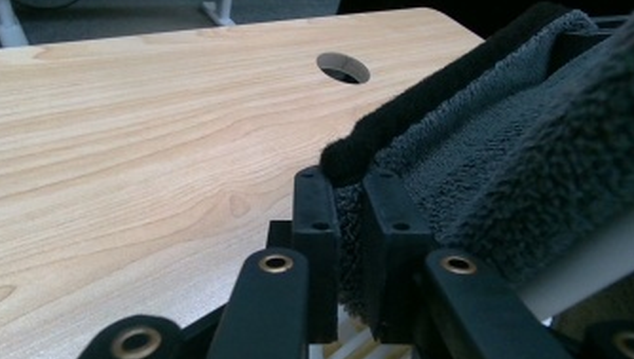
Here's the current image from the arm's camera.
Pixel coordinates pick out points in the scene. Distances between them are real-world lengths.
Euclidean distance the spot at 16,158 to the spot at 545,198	9.2 inches
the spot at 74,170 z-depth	8.2 inches
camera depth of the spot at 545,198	3.0 inches
